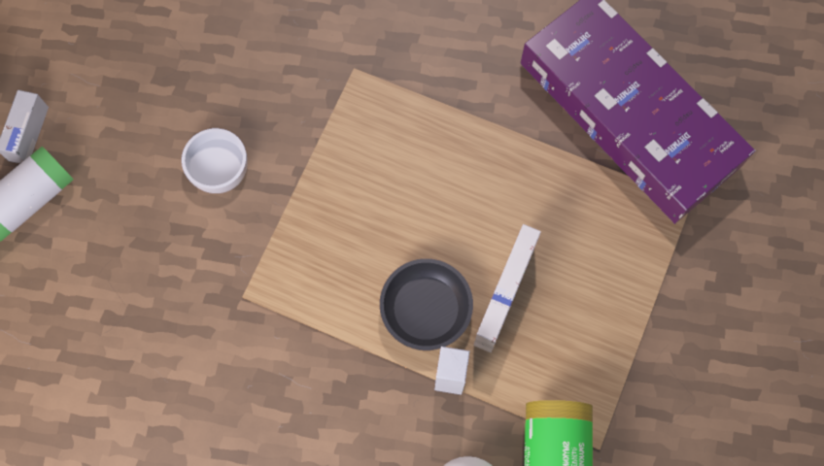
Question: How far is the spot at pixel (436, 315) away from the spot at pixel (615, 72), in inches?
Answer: 11.5

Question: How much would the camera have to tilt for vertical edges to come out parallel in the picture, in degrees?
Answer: 74

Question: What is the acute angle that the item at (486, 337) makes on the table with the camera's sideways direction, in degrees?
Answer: 67

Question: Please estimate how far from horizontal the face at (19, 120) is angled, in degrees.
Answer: 0

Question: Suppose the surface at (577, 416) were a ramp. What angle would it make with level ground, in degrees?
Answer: 26

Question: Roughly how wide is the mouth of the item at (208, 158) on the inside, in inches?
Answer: 2.2

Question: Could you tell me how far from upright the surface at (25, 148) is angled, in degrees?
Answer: 0

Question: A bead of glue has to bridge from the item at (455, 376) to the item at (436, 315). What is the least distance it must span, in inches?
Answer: 0.3

